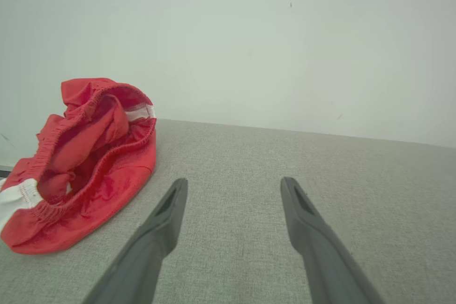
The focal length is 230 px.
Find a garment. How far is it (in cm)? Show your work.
Pixel: (81, 164)
Edge pixels: (22, 253), (135, 87)
Span in pixels = sqrt((135 - 22)^2 + (253 - 87)^2) = 201 px
Actual span: about 20.4 cm
Distance = focal length * actual span / span in pixels = 230 * 20.4 / 201 = 23.3 cm
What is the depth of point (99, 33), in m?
0.548
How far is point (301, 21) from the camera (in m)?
0.514
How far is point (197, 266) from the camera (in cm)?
19.9
